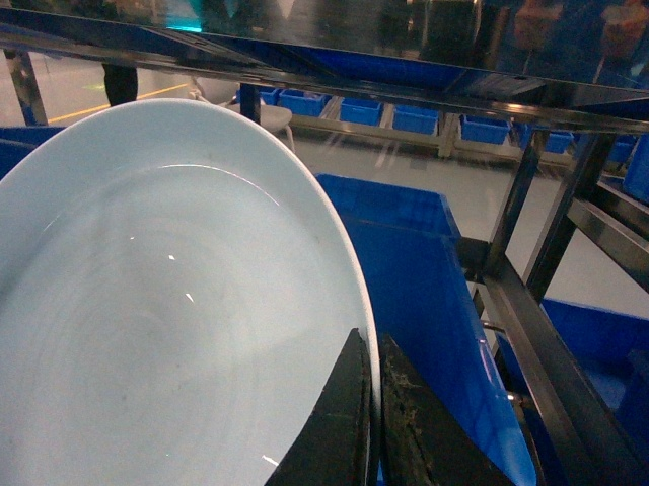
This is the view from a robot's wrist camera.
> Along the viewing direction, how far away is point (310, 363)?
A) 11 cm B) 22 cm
A)
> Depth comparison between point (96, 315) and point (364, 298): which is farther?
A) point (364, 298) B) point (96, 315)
B)
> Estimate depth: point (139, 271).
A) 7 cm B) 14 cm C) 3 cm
B)
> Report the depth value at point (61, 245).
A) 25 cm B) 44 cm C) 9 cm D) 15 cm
D)
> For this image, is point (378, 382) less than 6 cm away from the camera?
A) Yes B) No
B)
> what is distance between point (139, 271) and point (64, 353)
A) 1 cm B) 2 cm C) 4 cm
C)
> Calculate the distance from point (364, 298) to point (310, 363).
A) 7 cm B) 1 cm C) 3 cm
C)
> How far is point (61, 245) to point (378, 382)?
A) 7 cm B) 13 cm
B)
